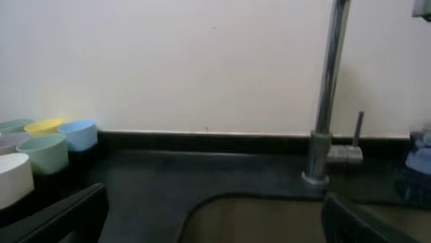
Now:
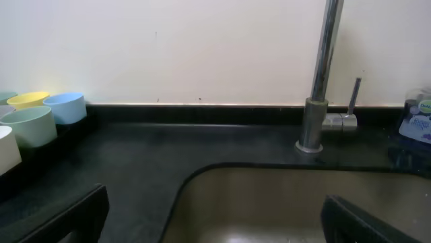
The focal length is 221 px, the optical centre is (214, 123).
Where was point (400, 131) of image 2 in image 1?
[407, 164]
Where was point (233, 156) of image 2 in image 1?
[239, 186]
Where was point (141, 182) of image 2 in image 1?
[148, 212]
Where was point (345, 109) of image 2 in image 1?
[350, 140]
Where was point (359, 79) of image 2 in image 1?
[362, 113]
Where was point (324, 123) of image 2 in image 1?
[329, 155]
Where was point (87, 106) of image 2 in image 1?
[98, 133]
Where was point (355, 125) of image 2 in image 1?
[360, 157]
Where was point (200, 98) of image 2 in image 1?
[207, 127]
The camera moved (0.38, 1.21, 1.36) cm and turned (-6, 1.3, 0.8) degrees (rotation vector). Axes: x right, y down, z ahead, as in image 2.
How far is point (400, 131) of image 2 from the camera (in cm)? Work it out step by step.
Match in image 1: (407, 164)
Lens distortion: small
With the camera's turn undone = (407, 164) rotated by (6, -1.3, -0.8) degrees = (396, 137)
Parallax in y = 137 - 131 = 6 px, too small to triangulate
Estimated depth ≈ 43.1 cm
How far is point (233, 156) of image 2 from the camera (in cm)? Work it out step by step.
Match in image 1: (239, 186)
Lens distortion: small
With the camera's turn undone = (239, 186) rotated by (6, -1.3, -0.8) degrees = (234, 161)
Parallax in y = 161 - 156 = 5 px, too small to triangulate
Estimated depth ≈ 40.2 cm
